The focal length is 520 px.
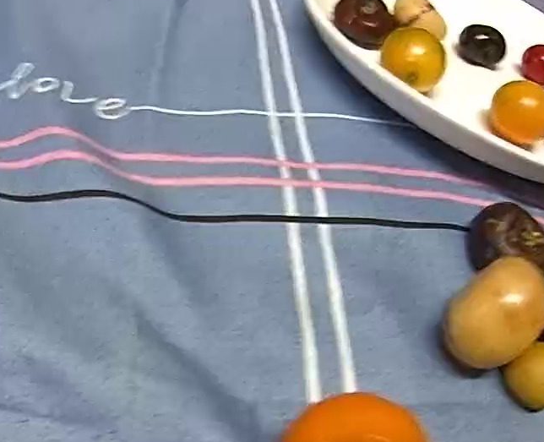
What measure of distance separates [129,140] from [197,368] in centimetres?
11.9

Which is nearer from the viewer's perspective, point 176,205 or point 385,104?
point 176,205

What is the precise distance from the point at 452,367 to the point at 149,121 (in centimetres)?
17.8

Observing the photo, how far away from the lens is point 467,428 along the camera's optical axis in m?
0.173

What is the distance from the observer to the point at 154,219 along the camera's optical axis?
0.207 meters

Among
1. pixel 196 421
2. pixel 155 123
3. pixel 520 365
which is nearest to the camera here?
pixel 196 421

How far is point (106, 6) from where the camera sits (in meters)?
0.316

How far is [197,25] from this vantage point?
0.312m

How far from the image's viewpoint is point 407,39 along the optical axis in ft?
0.884

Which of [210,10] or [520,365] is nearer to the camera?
[520,365]

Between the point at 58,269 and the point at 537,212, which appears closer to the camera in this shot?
the point at 58,269

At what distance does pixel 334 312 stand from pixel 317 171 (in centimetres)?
7.5

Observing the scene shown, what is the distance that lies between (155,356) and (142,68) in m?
0.175

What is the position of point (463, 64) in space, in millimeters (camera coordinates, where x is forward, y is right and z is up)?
(339, 133, 114)

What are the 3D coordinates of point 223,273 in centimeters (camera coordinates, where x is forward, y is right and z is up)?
(19.9, -1.9, -2.0)

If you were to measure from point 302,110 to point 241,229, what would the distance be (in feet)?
0.296

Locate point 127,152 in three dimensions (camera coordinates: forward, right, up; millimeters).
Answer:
(232, -66, 33)

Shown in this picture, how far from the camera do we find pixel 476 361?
173 millimetres

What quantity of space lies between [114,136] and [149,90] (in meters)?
0.041

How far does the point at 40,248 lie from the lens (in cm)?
18.6

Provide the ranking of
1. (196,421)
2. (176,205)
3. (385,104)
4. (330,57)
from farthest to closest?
(330,57) → (385,104) → (176,205) → (196,421)

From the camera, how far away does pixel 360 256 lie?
0.216 m

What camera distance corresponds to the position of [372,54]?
31.6cm
